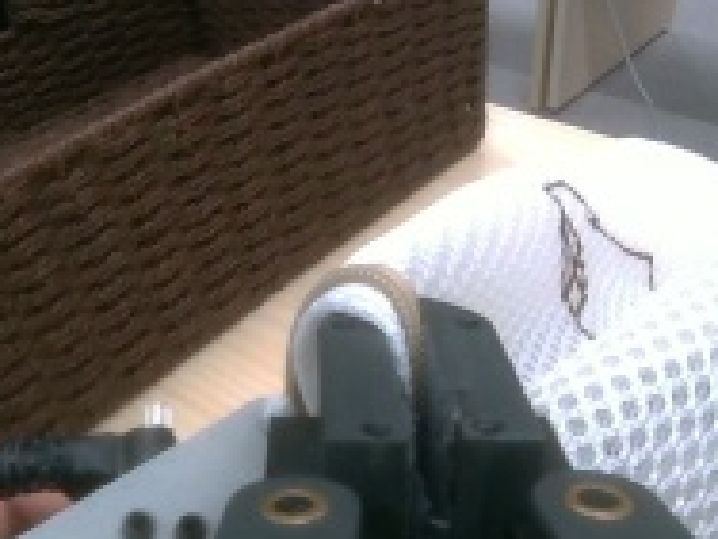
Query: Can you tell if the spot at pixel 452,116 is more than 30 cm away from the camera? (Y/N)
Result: Y.
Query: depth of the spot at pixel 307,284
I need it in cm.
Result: 40.7 cm.
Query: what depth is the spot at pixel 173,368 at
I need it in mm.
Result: 366 mm.
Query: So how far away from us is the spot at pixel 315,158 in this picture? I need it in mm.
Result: 395 mm.
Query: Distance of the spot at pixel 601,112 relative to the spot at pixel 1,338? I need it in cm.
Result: 155.7 cm.
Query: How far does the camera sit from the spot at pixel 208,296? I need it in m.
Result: 0.368 m.
